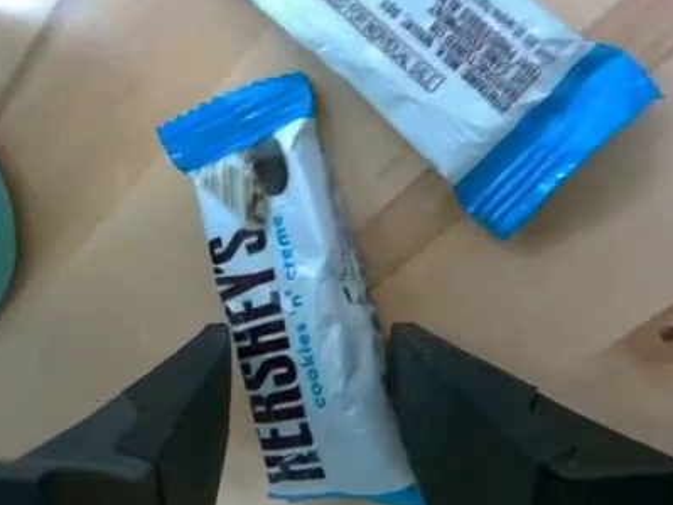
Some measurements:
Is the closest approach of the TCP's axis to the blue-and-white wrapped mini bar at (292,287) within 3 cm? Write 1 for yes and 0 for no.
1
